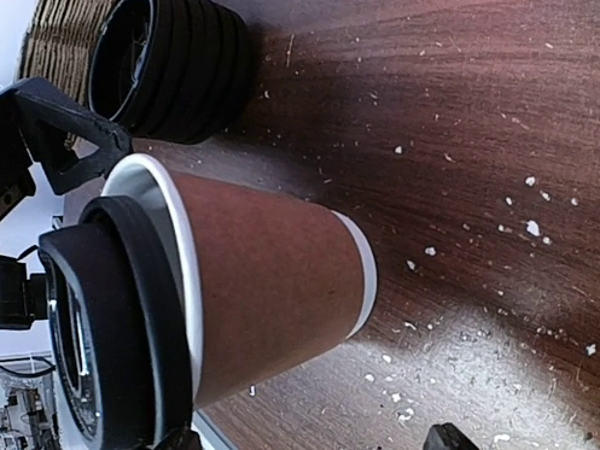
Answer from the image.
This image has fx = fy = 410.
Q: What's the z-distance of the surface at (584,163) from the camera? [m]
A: 0.106 meters
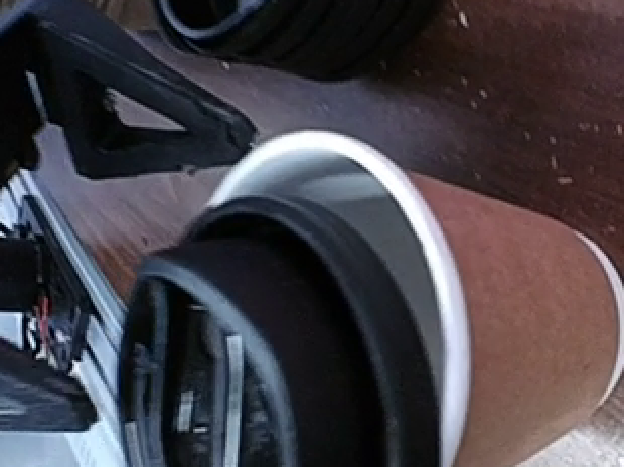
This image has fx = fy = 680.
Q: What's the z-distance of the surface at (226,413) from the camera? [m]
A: 0.120 meters
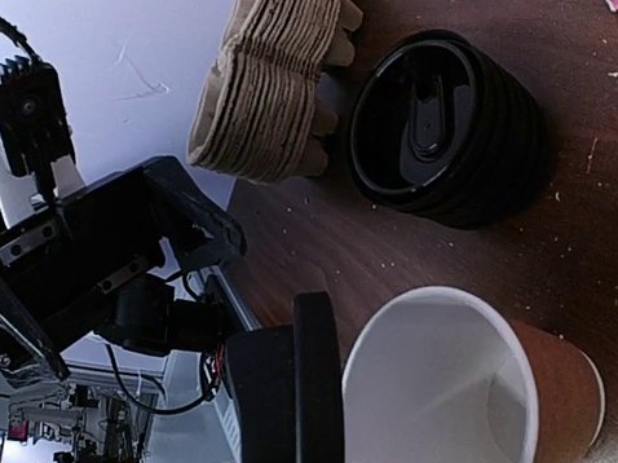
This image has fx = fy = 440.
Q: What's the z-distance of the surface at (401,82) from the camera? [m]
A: 0.219 meters
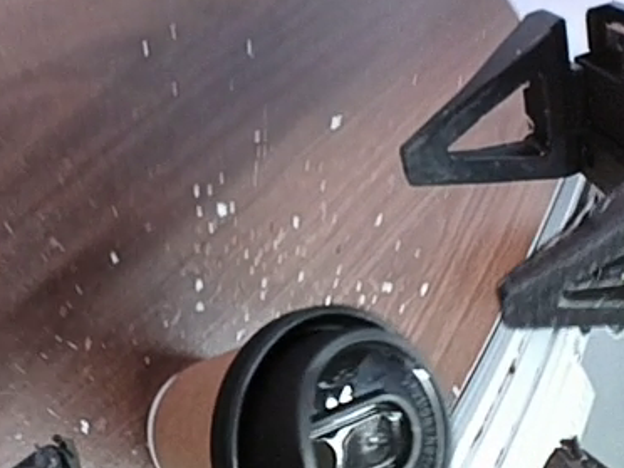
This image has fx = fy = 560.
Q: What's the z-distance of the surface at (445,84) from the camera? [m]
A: 0.429 meters
